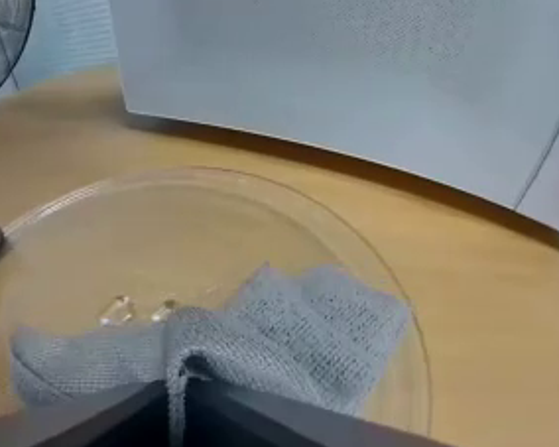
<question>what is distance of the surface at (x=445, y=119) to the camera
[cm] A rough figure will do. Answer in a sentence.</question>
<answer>Measured from the camera, the surface at (x=445, y=119) is 20 cm away.</answer>
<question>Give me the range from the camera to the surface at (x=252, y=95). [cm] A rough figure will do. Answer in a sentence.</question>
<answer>The range from the camera to the surface at (x=252, y=95) is 23 cm.</answer>
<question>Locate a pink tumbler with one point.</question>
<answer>The camera can't see the pink tumbler from here.</answer>
